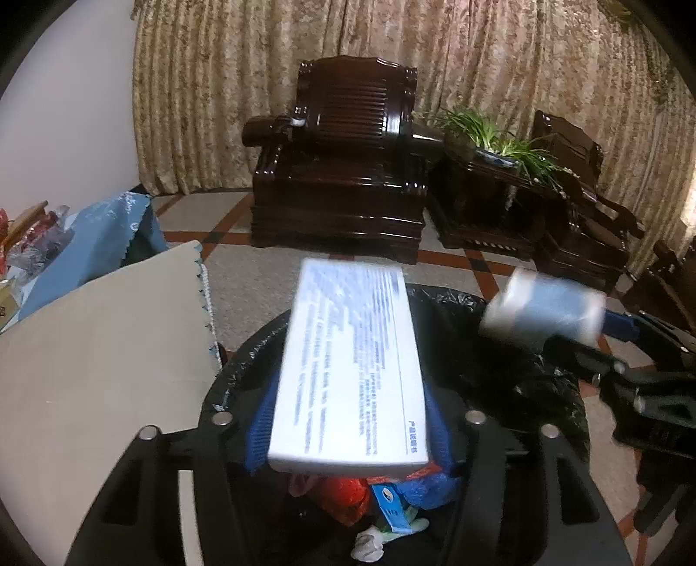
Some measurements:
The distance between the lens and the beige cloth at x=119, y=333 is 245 millimetres.
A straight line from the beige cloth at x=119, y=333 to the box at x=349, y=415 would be 333 millimetres long.
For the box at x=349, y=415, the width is 53 millimetres.
